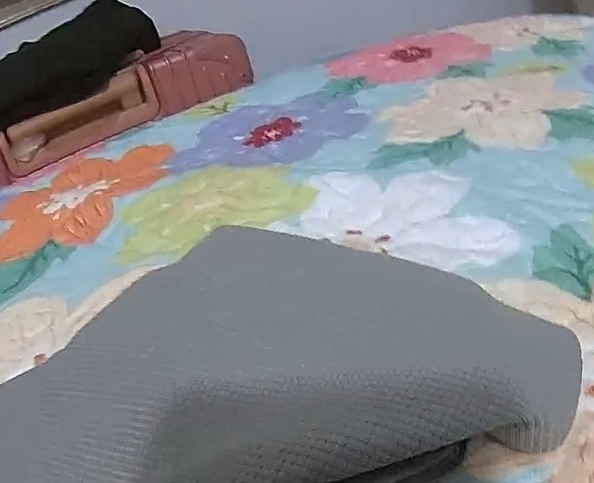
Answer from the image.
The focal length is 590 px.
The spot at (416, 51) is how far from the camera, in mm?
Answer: 561 mm.
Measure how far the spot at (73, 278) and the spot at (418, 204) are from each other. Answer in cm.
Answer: 19.7 cm.
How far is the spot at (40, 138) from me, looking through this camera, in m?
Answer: 0.597 m.
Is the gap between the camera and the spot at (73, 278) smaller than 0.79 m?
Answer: Yes.
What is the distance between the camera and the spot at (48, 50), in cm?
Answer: 64.0 cm.
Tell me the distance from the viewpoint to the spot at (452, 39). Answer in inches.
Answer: 22.8 in.
